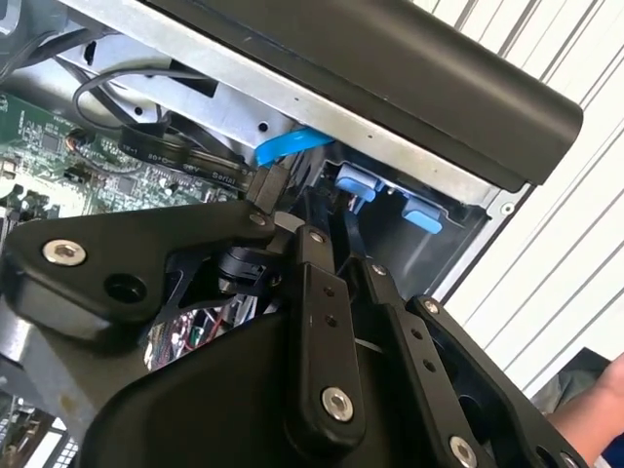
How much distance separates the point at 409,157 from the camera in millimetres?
140

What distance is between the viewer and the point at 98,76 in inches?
7.72

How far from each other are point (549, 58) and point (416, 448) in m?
0.304

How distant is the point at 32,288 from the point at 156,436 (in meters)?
0.032

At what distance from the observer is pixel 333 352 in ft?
0.248

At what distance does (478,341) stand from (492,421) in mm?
343

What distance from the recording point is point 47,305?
0.209 feet

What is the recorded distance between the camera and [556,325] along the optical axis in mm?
389

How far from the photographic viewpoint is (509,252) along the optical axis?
1.148ft

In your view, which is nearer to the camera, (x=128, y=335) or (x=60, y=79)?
(x=128, y=335)

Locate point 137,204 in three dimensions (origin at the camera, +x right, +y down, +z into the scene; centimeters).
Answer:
(-14.2, -2.3, 31.6)

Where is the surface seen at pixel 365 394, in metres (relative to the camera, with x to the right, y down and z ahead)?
(0.011, 0.033, 0.079)

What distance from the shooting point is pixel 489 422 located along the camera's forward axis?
90 millimetres

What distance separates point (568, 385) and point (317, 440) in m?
0.872

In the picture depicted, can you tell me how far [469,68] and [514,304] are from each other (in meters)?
0.315

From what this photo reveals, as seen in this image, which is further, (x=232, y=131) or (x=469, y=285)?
(x=469, y=285)

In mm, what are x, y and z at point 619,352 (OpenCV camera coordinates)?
(452, 176, 559)

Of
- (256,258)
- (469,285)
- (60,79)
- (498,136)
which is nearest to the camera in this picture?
(256,258)

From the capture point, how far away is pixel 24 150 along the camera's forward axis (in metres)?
0.297

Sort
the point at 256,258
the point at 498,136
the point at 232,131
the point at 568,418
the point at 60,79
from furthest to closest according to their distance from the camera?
1. the point at 568,418
2. the point at 60,79
3. the point at 232,131
4. the point at 498,136
5. the point at 256,258

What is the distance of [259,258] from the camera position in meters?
0.111

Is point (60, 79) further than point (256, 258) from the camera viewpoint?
Yes
